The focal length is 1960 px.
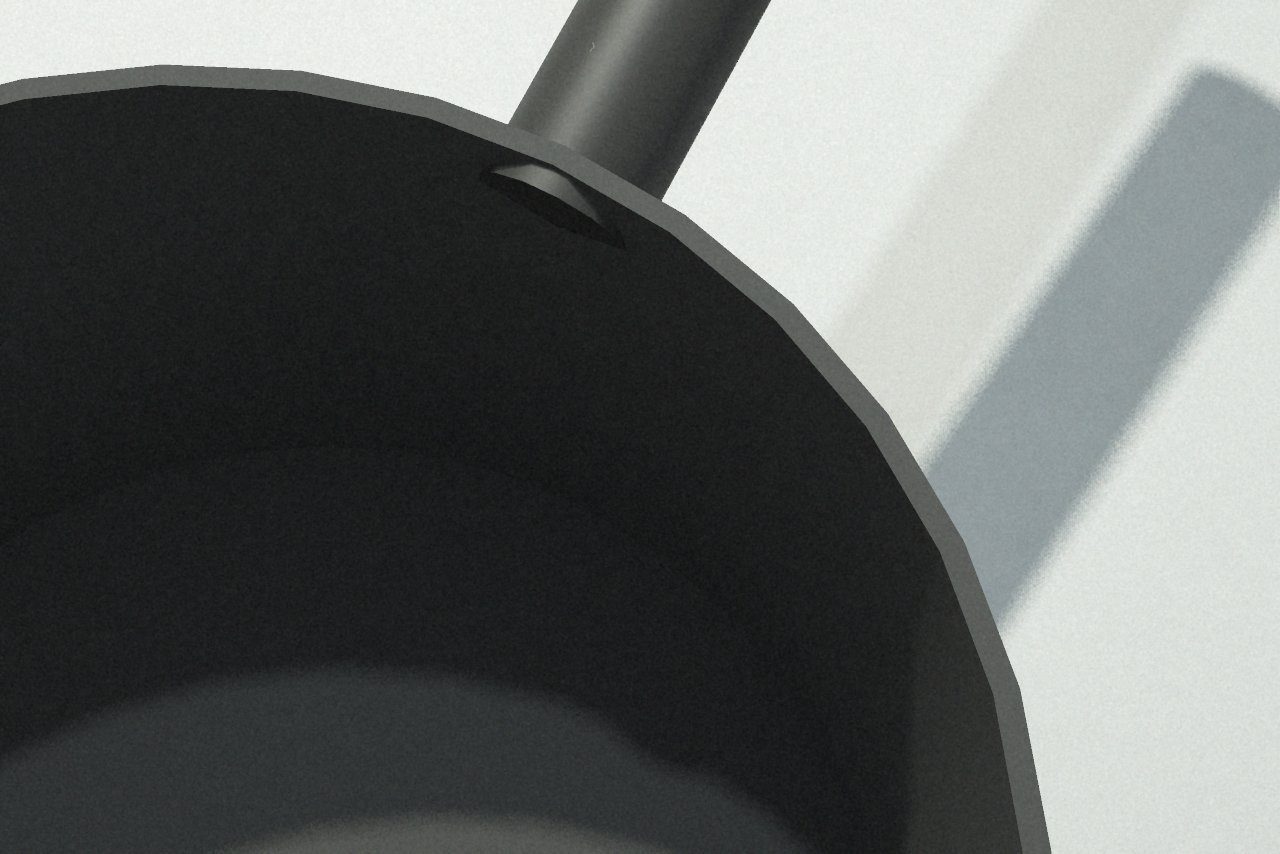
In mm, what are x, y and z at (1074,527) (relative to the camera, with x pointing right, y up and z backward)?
(75, -17, -340)

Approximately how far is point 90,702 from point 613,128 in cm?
14.9

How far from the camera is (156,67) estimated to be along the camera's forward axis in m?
0.244

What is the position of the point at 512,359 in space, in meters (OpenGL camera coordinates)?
(-0.019, 0.010, -0.295)

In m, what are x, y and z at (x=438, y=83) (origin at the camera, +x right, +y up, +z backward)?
(-0.039, 0.066, -0.377)

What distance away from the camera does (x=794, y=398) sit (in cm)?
23.9

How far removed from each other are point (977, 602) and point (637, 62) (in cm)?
7.8

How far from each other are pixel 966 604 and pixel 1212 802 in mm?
128

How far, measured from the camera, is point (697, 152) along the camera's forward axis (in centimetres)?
37.0

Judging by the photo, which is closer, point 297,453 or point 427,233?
point 427,233

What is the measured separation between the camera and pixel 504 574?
1.096 feet

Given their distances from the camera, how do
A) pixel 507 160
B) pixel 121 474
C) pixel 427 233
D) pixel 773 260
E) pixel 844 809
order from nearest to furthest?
pixel 507 160
pixel 427 233
pixel 844 809
pixel 121 474
pixel 773 260

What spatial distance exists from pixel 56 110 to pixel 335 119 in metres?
0.035

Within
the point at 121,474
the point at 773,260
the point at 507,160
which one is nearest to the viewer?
the point at 507,160

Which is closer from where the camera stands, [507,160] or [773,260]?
[507,160]

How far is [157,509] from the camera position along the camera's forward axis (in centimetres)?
34.0

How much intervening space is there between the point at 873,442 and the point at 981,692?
31 millimetres

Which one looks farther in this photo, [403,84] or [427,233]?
[403,84]

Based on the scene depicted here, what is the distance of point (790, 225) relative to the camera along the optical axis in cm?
36.4

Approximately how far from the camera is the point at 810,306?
1.172 ft

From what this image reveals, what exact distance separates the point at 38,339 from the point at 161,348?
0.065ft

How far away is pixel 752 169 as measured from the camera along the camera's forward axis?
1.209 ft

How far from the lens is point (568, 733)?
323mm
